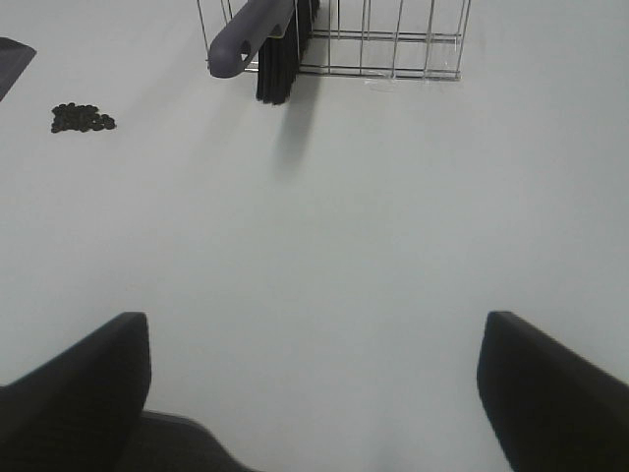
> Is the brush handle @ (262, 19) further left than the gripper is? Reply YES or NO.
YES
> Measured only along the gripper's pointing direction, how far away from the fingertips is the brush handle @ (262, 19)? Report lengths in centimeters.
36.6 cm from the fingertips.
